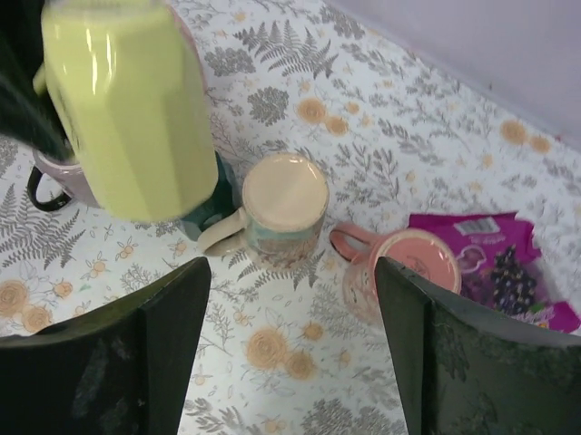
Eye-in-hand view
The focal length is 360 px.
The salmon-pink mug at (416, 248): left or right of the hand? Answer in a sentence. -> To line up with the salmon-pink mug at (416, 248), the gripper must shift right.
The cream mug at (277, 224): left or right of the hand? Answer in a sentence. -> To line up with the cream mug at (277, 224), the gripper must shift left.
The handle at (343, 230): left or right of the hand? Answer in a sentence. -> To line up with the handle at (343, 230), the gripper must shift right.
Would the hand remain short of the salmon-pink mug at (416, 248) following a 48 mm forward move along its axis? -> Yes.
